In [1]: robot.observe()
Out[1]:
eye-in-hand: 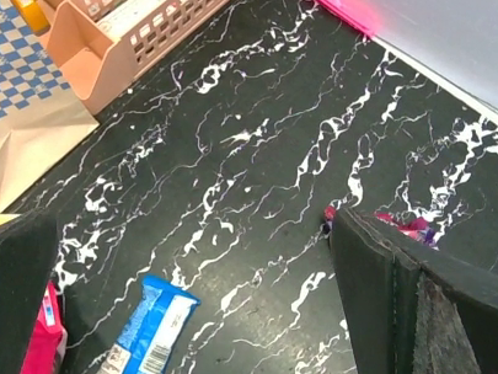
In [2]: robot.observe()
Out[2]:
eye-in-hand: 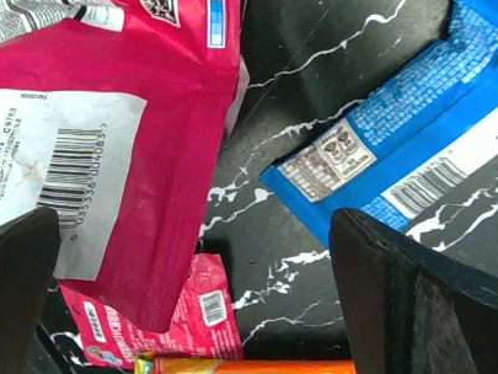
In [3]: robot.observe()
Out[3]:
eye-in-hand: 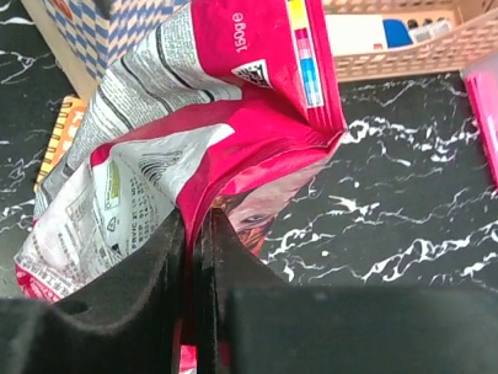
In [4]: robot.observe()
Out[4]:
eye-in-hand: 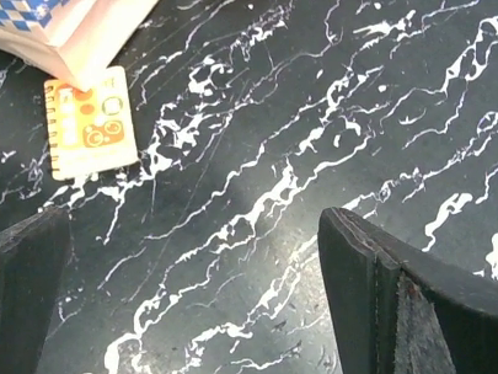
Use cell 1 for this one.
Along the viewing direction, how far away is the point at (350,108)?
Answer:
23 in
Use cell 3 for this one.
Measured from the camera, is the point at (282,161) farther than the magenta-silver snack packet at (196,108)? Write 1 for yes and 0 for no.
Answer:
0
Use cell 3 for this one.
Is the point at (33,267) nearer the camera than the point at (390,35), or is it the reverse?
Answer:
the point at (33,267)
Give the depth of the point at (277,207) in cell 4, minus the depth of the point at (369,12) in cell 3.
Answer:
-6 in
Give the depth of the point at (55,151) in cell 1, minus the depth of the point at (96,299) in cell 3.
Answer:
18 in
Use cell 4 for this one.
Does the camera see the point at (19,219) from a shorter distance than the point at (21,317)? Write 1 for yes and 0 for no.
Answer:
0
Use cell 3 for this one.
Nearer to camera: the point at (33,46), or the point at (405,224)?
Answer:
the point at (33,46)
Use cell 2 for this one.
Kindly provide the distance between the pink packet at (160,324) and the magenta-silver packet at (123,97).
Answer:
3 in
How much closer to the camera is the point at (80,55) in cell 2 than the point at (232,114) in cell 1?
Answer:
16 in
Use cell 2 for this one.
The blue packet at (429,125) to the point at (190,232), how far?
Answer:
4 in
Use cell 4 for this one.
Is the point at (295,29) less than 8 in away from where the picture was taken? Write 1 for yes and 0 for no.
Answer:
0
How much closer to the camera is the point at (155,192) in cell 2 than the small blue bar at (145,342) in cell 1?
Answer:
13 in
